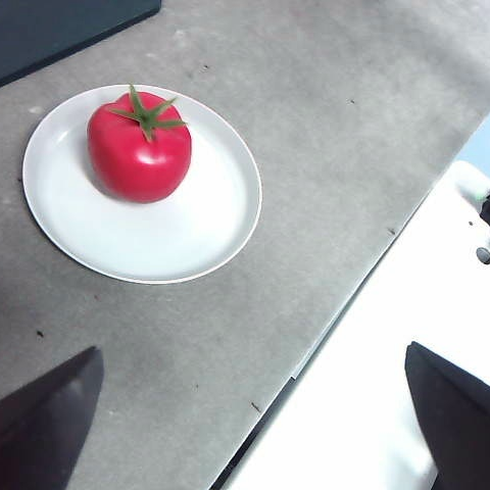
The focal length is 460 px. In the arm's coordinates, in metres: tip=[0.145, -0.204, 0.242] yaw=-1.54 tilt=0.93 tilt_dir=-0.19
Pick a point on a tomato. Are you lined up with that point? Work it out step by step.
Tomato: pixel (141, 148)
Where the gripper would land, going straight down: (166, 458)
Offset right in the picture ≈ -0.043 m
Offset up in the picture ≈ 0.190 m
Picture right, in the arm's axes = (cos(yaw), sin(yaw)) = (cos(-1.54), sin(-1.54)) = (0.031, -1.000)
Picture up, in the arm's axes = (-sin(yaw), cos(yaw)) = (1.000, 0.031)
Move = offset right × picture right + offset up × picture up = -0.043 × (0.031, -1.000) + 0.190 × (1.000, 0.031) = (0.189, 0.049) m
Target = tip + move = (0.145, -0.204) + (0.189, 0.049) = (0.334, -0.155) m
Distance to move = √(0.189² + 0.049²) = 0.195 m
Lined up (within 0.02 m)? 0.195 ≥ 0.02, so no
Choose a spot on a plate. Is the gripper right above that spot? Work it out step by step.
Plate: pixel (178, 240)
Where the gripper would land, going straight down: (166, 458)
Offset right in the picture ≈ -0.007 m, ignoring height (the point only appears right of the landing spot because of the viewpoint)
Offset up in the picture ≈ 0.159 m
Picture right, in the arm's axes = (cos(yaw), sin(yaw)) = (cos(-1.54), sin(-1.54)) = (0.031, -1.000)
Picture up, in the arm's axes = (-sin(yaw), cos(yaw)) = (1.000, 0.031)
Move = offset right × picture right + offset up × picture up = -0.007 × (0.031, -1.000) + 0.159 × (1.000, 0.031) = (0.159, 0.012) m
Target = tip + move = (0.145, -0.204) + (0.159, 0.012) = (0.304, -0.192) m
Distance to move = √(0.159² + 0.012²) = 0.159 m
Lined up (within 0.02 m)? 0.159 ≥ 0.02, so no
